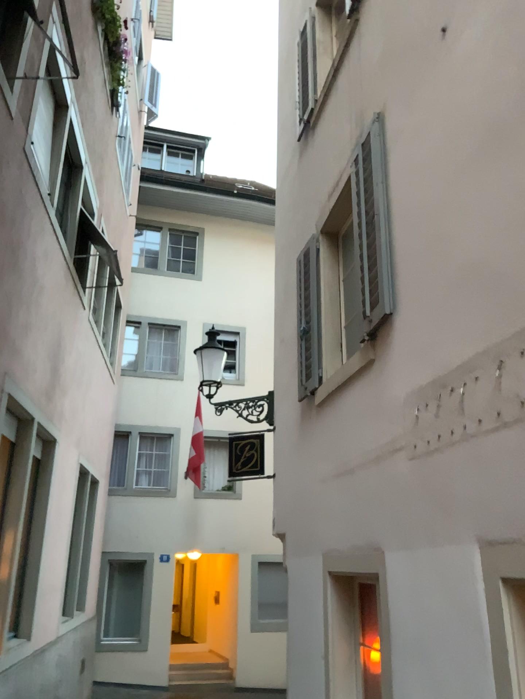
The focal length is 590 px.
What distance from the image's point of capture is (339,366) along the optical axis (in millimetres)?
4836

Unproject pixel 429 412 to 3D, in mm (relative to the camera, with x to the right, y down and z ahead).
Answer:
(876, 367, 3057)

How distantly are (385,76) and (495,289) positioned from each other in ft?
7.46

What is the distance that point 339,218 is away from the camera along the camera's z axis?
4.97 m

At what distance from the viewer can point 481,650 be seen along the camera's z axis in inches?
96.9

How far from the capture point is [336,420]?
4.65 meters

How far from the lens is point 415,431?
3189mm

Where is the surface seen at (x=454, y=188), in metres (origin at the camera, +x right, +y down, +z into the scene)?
(0.98, -0.79, 2.99)

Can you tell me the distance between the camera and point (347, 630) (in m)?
4.45

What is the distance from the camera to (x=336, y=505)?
441cm

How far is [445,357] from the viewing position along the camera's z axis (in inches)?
116

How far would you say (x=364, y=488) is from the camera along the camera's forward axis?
3.89 metres

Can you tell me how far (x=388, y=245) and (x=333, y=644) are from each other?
2.99 metres

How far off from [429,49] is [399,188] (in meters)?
0.81

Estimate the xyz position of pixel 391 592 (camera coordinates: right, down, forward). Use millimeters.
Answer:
(733, 1418, 3312)

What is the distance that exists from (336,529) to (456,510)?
1774 millimetres

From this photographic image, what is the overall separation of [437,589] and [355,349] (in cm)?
188
